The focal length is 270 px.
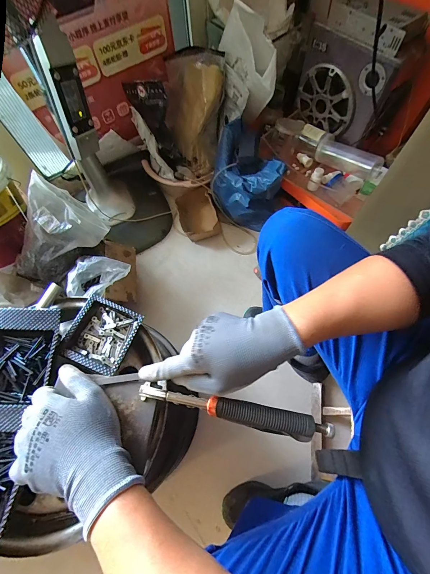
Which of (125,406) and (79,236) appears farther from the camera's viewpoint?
(79,236)

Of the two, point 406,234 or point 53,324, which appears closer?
point 53,324

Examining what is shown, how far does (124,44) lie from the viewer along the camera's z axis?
79.6 cm

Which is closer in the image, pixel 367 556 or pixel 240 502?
pixel 367 556

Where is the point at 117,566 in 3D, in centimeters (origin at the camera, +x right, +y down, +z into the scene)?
(-7.4, 21.1, 20.3)

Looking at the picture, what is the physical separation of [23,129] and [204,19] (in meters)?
0.695

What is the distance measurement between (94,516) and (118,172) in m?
0.949

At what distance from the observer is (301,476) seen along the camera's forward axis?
2.239ft

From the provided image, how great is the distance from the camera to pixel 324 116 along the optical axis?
0.813 metres

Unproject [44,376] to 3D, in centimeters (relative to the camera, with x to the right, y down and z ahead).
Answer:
(-26.9, 14.1, 42.2)

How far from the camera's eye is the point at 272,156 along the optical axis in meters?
0.850

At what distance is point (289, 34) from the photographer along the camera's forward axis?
790 millimetres

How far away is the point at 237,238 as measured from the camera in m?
0.965

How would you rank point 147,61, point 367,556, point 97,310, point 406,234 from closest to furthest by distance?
point 367,556
point 97,310
point 406,234
point 147,61

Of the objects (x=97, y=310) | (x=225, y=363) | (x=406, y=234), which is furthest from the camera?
(x=406, y=234)

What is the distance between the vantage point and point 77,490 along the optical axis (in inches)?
9.53

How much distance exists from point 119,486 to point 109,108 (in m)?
1.061

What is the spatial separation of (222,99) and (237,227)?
1.290ft

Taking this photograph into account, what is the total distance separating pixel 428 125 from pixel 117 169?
0.853 m

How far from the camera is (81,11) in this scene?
0.683 metres

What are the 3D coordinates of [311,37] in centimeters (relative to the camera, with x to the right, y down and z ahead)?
(26.9, -69.9, 75.1)

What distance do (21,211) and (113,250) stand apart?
26.7cm

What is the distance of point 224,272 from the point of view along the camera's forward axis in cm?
88.6
